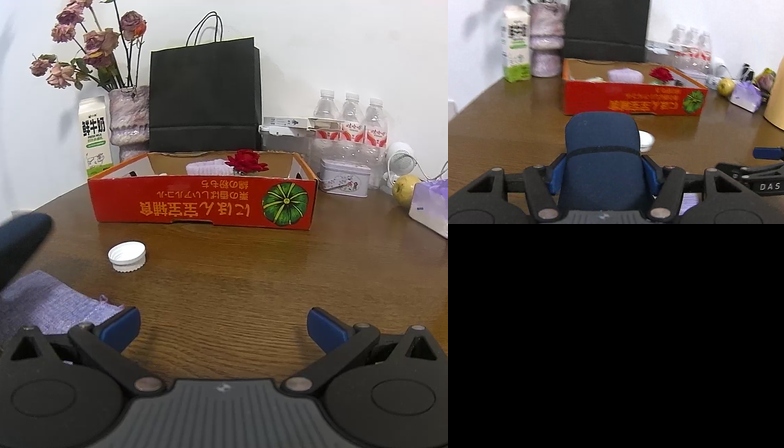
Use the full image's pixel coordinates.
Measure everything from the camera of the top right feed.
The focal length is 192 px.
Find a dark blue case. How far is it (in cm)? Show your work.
Position in the image: (602, 162)
Edge pixels: (565, 161), (642, 161)
Apparent size = 642 - 565 = 77 px
Physical size: about 5.3 cm
Distance = focal length * physical size / apparent size = 192 * 5.3 / 77 = 13.2 cm
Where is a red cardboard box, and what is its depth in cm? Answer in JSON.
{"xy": [631, 100], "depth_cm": 37.4}
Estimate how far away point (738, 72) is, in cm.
74.0
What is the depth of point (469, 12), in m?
0.55
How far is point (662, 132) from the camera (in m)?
0.34
